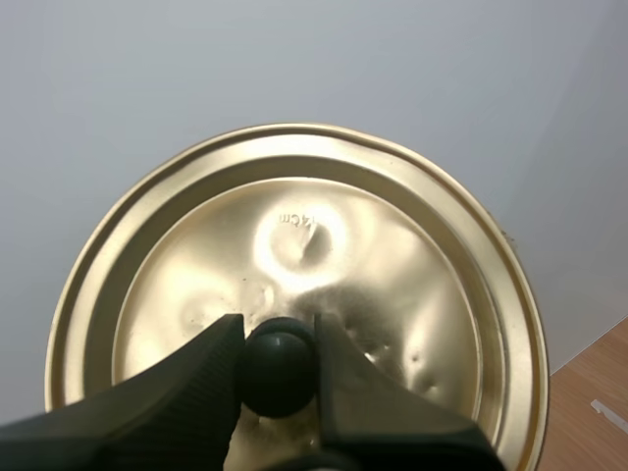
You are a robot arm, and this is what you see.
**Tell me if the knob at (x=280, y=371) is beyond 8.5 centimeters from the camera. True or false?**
true

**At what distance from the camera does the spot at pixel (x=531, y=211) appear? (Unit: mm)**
approximately 418 millimeters

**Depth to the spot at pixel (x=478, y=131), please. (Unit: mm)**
approximately 355 millimeters

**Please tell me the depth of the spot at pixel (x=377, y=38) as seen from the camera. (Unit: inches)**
approximately 11.6 inches

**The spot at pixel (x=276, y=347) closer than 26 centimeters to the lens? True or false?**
true

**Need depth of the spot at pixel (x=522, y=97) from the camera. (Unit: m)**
approximately 0.359 meters

